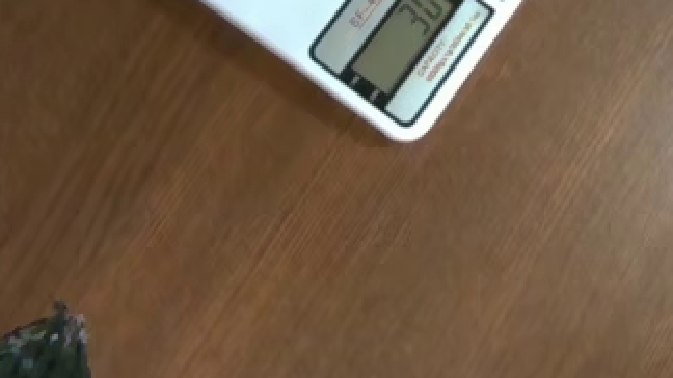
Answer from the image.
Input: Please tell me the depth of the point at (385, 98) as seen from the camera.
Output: 0.291 meters
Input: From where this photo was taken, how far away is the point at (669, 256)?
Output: 0.295 meters
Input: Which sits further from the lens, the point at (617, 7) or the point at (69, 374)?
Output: The point at (617, 7)
